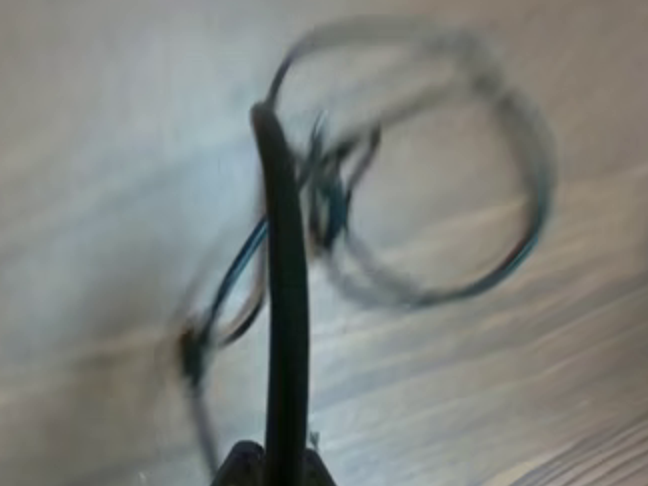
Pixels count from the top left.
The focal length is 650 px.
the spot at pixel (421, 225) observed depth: 422 millimeters
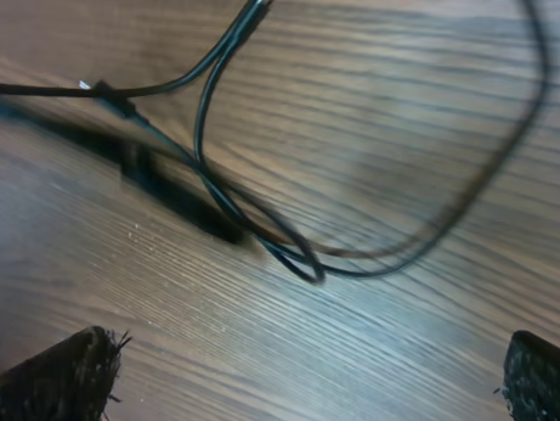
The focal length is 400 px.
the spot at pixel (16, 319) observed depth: 399 millimeters
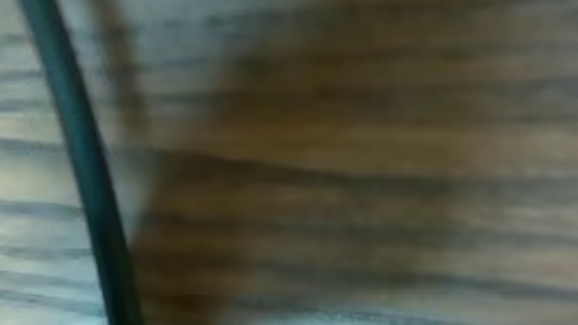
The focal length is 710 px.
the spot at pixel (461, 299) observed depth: 98 millimeters
